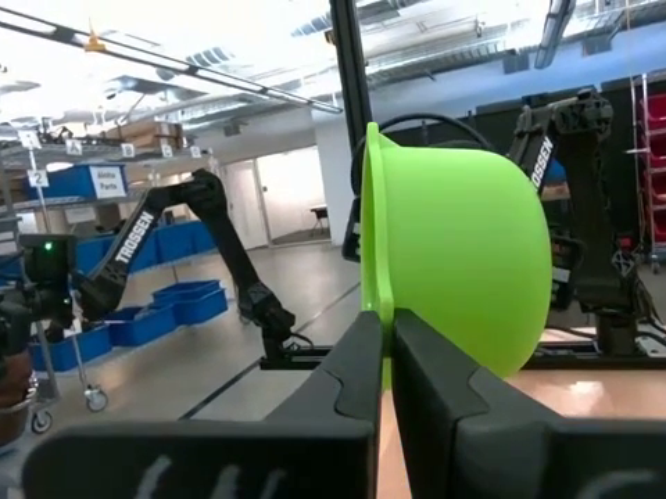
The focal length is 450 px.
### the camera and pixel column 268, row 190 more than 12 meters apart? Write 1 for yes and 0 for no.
0

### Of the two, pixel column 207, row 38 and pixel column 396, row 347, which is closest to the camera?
pixel column 396, row 347

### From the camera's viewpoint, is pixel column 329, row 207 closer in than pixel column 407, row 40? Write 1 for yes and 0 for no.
0

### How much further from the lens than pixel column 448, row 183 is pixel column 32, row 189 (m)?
2.56

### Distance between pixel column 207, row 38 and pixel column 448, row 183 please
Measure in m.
4.61

